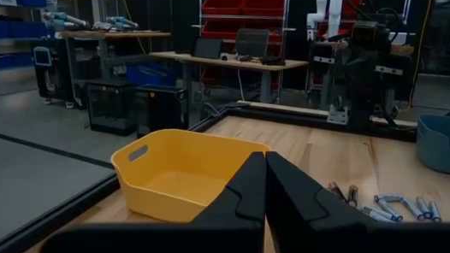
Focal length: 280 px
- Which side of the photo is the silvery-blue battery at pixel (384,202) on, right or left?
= right
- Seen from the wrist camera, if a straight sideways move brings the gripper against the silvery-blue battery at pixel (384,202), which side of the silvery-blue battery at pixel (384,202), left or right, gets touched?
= left
